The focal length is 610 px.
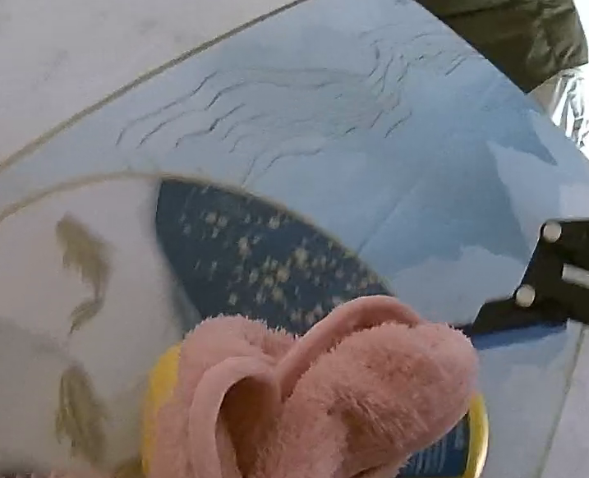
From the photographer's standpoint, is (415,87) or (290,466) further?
(415,87)

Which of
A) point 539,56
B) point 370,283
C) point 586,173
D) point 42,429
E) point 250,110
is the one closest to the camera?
point 42,429

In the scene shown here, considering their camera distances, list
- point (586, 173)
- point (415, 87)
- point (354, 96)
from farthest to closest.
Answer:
point (586, 173)
point (415, 87)
point (354, 96)

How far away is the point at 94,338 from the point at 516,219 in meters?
0.29

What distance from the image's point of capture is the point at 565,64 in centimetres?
66.3

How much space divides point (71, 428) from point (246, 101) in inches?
8.28

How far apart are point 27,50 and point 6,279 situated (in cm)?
14.6

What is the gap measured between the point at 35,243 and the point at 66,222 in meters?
0.02

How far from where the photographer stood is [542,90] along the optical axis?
670 millimetres

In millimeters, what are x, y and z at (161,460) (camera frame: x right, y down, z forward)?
(-25, 41, 109)

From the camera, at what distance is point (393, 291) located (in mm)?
307

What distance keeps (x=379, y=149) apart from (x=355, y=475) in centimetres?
27.3

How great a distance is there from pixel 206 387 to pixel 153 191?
0.18m

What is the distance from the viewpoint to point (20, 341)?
8.36 inches

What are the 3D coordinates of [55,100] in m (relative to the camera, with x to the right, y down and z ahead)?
(-0.117, -0.073, 0.288)

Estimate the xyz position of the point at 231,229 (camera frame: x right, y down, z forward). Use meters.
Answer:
(-0.029, -0.005, 0.285)

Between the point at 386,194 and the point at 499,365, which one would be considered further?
the point at 386,194

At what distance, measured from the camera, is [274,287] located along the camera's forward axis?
0.908ft

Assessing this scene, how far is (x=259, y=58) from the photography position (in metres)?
0.38

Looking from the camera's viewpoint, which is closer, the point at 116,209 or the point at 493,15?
the point at 116,209

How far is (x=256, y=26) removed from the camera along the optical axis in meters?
0.40

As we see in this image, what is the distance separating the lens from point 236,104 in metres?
0.34

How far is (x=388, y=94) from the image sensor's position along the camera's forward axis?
41.3 centimetres
